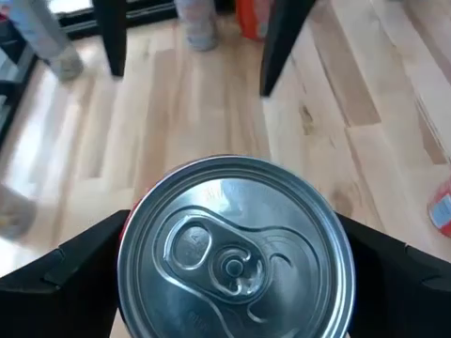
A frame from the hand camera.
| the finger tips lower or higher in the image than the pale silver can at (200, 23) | lower |
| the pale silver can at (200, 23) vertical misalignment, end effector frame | 0.11 m up |
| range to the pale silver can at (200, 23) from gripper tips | 0.42 m |
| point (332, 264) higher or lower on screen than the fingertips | lower |
